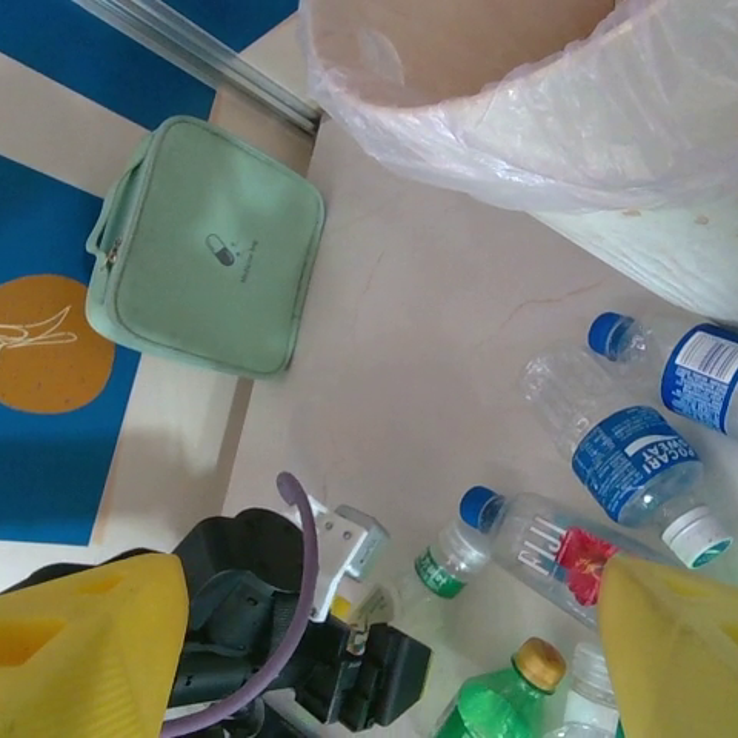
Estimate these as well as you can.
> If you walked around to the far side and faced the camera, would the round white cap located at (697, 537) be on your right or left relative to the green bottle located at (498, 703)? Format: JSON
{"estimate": "left"}
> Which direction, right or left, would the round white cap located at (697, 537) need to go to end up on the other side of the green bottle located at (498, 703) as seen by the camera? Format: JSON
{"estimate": "left"}
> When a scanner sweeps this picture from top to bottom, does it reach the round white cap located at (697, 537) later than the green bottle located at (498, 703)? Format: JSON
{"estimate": "no"}
